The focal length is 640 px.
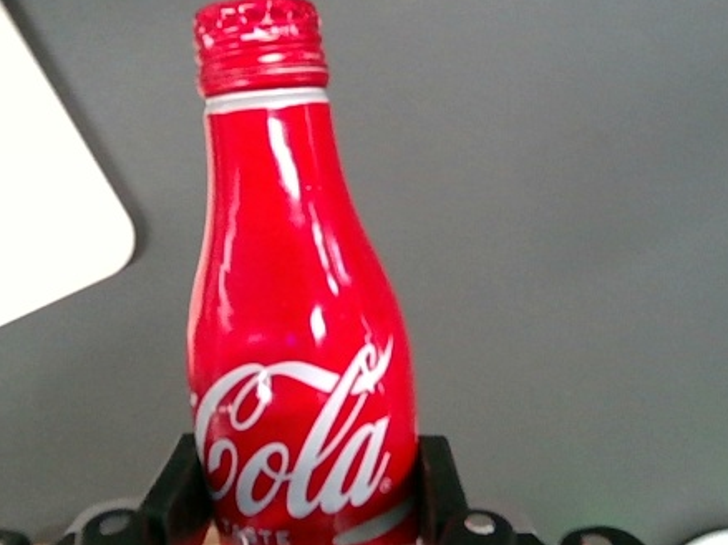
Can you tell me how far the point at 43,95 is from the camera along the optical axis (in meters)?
0.424

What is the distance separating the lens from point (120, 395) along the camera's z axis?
1.685 ft

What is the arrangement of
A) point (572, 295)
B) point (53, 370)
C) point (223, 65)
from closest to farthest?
point (223, 65)
point (53, 370)
point (572, 295)

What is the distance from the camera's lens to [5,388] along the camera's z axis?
0.498m

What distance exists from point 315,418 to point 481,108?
1.293 feet

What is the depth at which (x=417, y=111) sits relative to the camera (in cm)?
46.5

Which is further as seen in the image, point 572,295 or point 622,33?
point 572,295

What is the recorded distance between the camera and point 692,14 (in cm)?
46.7

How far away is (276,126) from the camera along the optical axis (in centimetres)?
11.6

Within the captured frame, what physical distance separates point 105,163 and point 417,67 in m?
0.234

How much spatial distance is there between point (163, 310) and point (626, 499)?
465 millimetres

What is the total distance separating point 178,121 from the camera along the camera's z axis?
0.445 meters

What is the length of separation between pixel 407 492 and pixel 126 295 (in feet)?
1.315

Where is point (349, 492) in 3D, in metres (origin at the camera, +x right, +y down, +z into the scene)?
(-0.003, 0.042, 0.123)

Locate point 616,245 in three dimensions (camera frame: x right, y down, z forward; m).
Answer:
(0.205, -0.022, 0.526)

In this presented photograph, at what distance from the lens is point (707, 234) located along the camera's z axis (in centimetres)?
53.3

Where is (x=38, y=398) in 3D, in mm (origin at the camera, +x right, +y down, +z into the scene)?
(-260, 101, 505)

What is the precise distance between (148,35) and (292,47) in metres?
0.356

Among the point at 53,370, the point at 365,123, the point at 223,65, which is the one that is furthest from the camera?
the point at 53,370

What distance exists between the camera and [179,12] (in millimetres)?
420

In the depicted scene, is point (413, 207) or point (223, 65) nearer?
point (223, 65)

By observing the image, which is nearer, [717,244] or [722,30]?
[722,30]

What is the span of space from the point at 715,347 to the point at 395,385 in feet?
1.778
